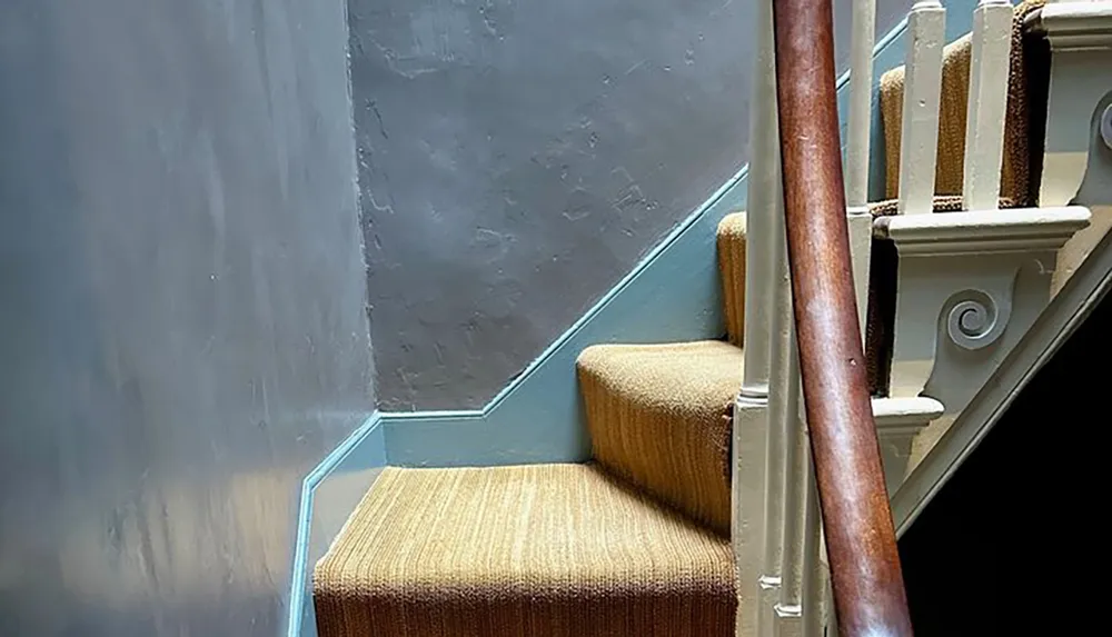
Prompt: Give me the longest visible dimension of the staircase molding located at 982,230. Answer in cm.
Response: 24 centimetres

